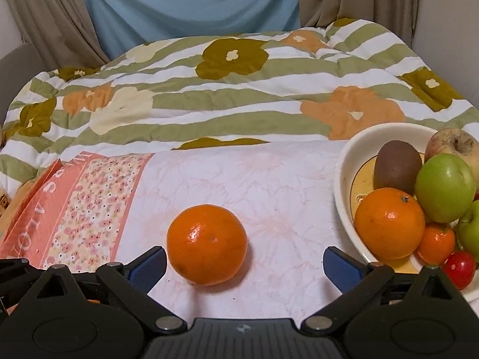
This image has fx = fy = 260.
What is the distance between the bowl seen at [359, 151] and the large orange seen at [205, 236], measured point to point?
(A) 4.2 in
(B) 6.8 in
B
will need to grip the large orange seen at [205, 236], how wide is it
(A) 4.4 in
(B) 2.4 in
B
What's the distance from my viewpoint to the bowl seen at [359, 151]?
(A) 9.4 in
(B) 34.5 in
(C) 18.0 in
A
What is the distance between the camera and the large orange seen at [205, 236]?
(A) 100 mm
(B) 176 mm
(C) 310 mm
B
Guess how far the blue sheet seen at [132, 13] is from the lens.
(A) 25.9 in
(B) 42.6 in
B
